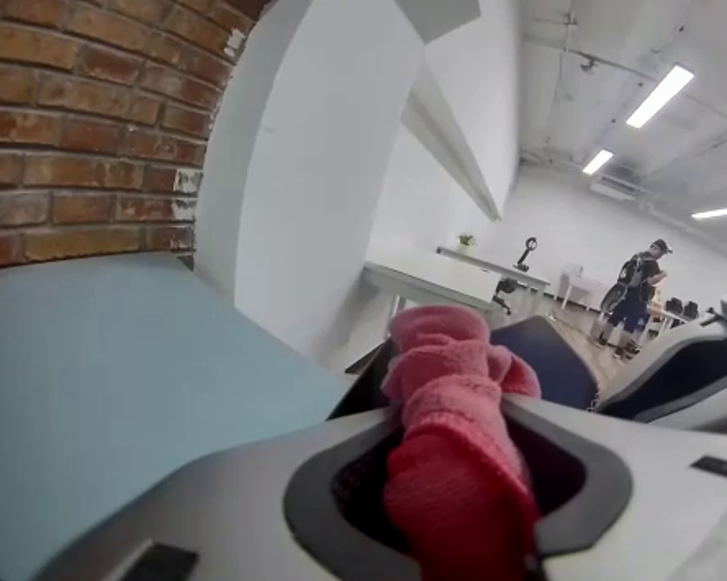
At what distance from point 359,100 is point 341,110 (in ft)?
0.208

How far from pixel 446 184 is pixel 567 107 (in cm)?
260.1

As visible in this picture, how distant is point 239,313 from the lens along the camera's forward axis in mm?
351

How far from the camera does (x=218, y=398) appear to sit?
0.686 feet

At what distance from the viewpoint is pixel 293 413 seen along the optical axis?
0.213 m

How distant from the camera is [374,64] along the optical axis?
467 mm

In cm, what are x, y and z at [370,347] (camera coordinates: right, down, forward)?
(3.5, 32.2, 138.9)

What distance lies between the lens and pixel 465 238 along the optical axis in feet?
6.074

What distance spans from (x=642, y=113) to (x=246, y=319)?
3365 mm

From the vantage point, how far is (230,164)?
429 millimetres

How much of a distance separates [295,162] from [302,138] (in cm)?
4.9

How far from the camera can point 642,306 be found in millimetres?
1700

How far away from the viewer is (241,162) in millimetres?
409

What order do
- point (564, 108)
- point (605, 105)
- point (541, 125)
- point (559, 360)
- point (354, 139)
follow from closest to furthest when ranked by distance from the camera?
point (559, 360), point (354, 139), point (605, 105), point (564, 108), point (541, 125)

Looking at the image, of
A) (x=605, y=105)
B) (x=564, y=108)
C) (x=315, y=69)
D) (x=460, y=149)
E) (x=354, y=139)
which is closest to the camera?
(x=315, y=69)

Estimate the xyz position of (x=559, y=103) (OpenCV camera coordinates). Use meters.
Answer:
(2.349, -2.500, 2.029)

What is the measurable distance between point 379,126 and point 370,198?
19.6cm

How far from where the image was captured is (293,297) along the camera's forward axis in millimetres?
589

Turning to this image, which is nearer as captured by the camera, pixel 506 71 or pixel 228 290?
pixel 228 290

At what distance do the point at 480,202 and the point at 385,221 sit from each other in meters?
2.156

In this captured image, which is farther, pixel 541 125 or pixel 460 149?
pixel 541 125

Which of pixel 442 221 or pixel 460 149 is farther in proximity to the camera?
pixel 442 221

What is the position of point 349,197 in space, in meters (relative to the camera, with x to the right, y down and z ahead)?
(-0.042, -0.233, 0.612)
